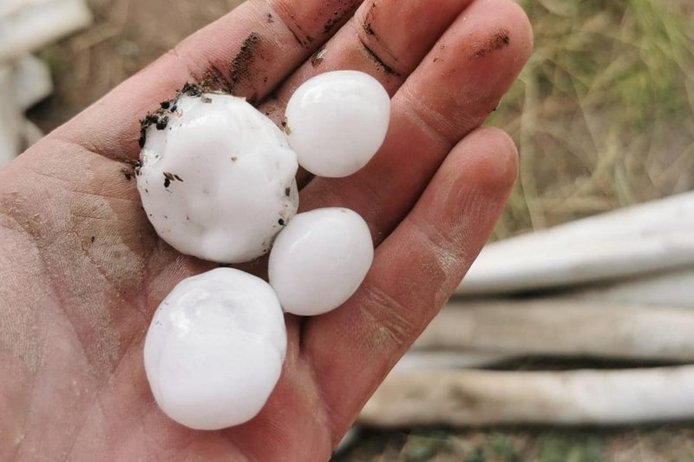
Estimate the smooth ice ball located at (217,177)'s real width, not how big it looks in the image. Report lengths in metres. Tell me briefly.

roughly 0.033 meters

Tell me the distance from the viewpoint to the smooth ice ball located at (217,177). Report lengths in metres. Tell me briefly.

Somewhere near 0.193 meters.

